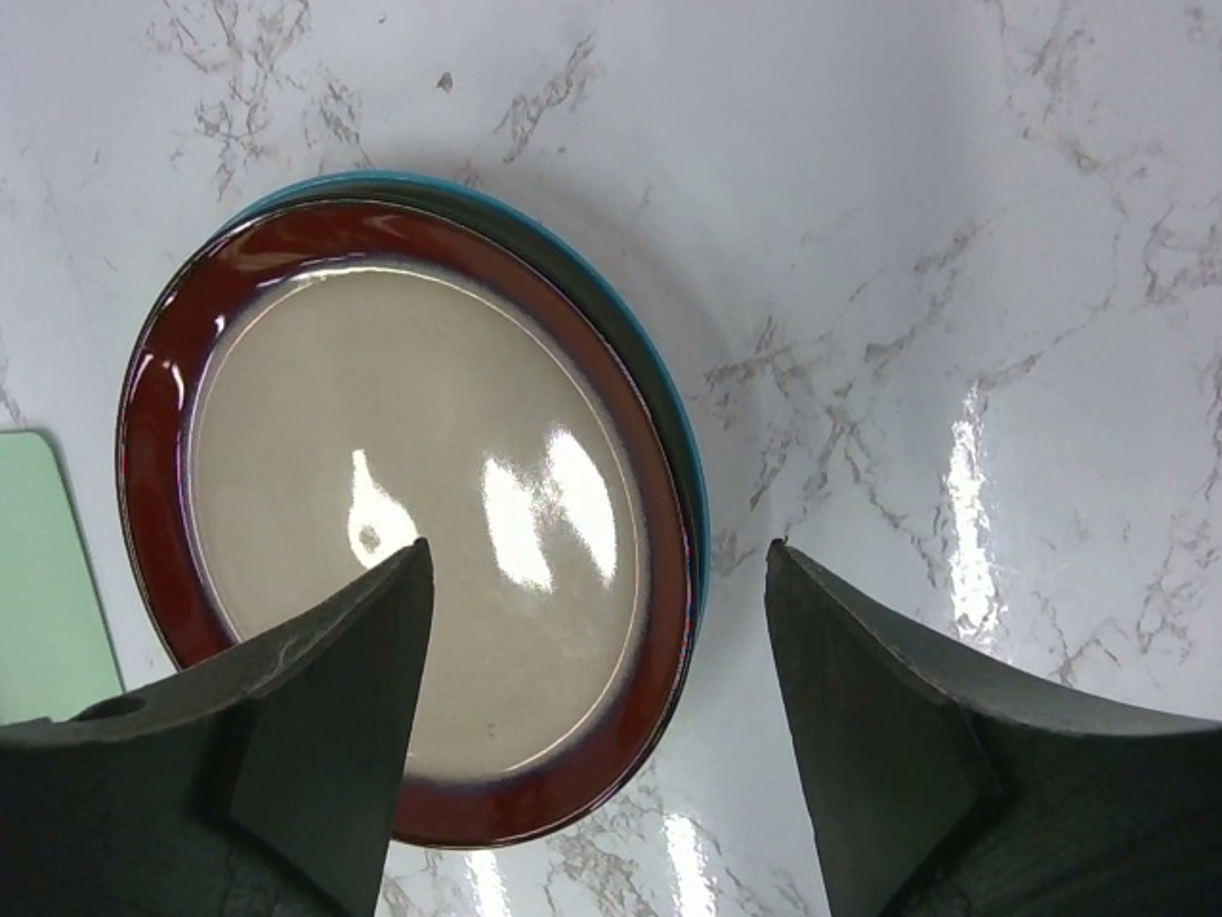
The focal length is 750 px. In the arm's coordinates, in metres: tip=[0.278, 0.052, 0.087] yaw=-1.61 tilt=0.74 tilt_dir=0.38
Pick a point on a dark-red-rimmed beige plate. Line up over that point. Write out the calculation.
Dark-red-rimmed beige plate: pixel (358, 381)
Going straight down, the gripper lands at: (657, 510)
Offset right in the image ≈ -0.101 m
Offset up in the image ≈ 0.028 m
Image right, in the arm's axes = (cos(yaw), sin(yaw)) = (cos(-1.61), sin(-1.61)) = (-0.039, -0.999)
Image up, in the arm's axes = (-sin(yaw), cos(yaw)) = (0.999, -0.039)
Move = offset right · image right + offset up · image up = -0.101 · (-0.039, -0.999) + 0.028 · (0.999, -0.039) = (0.032, 0.100) m
New position = tip + move = (0.278, 0.052) + (0.032, 0.100) = (0.310, 0.152) m
Distance to move = √(0.032² + 0.100²) = 0.105 m
Lined up before the move (within 0.02 m)? 0.105 ≥ 0.02, so no
